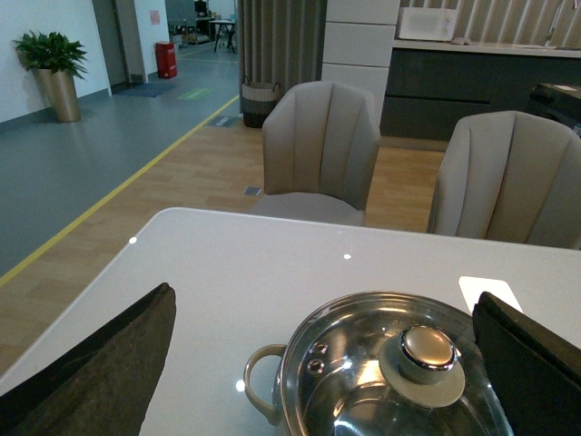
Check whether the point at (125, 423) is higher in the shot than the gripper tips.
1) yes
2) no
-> 2) no
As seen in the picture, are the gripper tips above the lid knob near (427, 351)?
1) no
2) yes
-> 2) yes
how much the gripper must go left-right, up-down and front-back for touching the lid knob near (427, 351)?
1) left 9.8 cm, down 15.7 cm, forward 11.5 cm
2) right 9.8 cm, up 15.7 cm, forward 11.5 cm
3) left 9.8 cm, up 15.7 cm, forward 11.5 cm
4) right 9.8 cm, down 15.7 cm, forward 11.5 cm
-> 4) right 9.8 cm, down 15.7 cm, forward 11.5 cm
